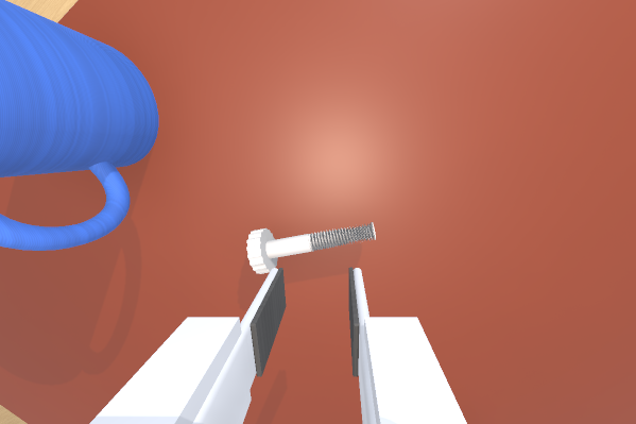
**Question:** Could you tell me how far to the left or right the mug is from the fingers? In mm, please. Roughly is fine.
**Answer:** left 104

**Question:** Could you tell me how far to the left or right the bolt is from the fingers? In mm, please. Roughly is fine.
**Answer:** left 16

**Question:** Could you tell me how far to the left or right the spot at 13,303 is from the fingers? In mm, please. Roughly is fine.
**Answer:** left 251

